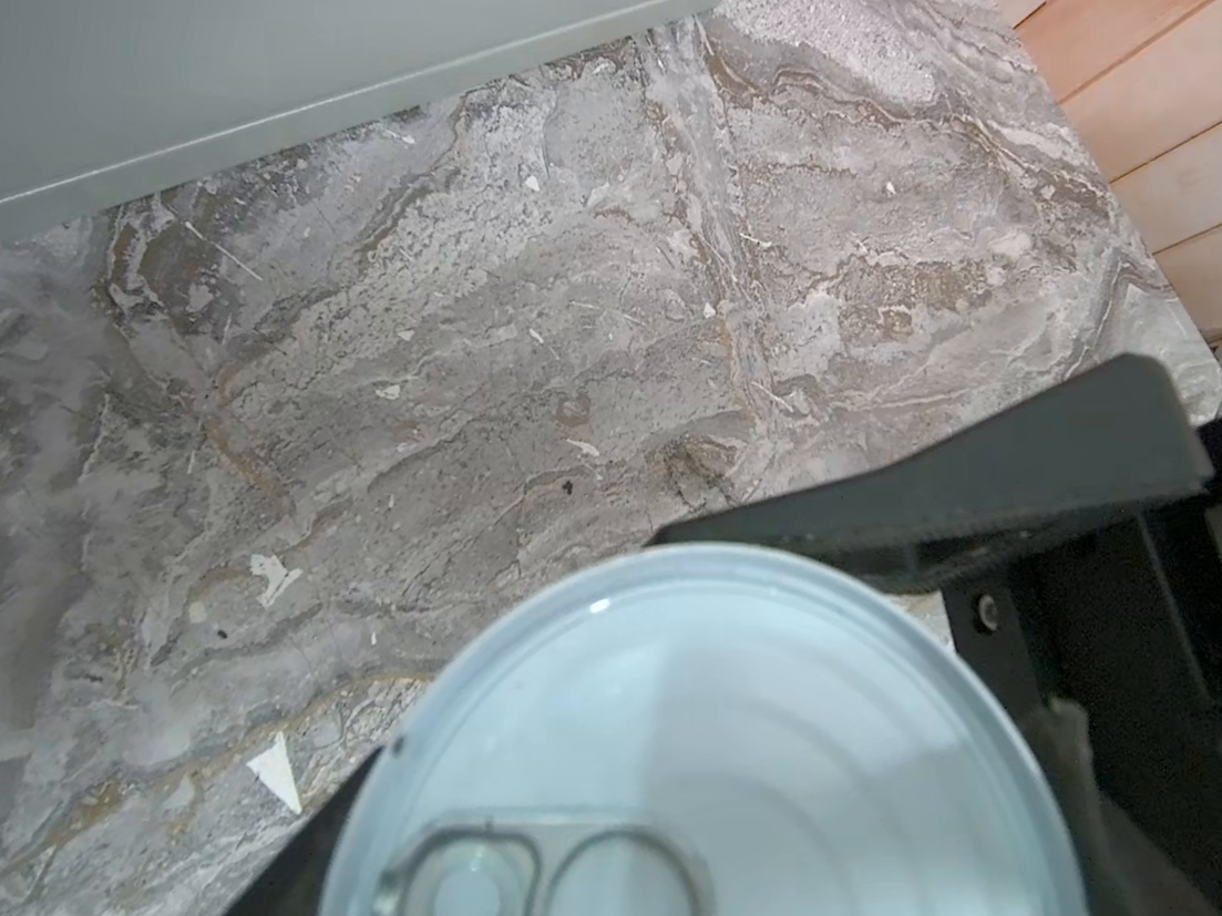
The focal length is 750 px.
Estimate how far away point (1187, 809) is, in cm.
11.0
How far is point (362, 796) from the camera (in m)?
0.07
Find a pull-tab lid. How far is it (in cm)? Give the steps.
Position in the image: (706, 784)
Endpoints: (373, 769), (1037, 769)
Apparent span = 1037 - 373 = 664 px
Actual span ≈ 6.7 cm
Depth = focal length · actual span / apparent span = 750 · 6.7 / 664 = 7.6 cm
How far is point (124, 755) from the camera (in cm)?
18.8
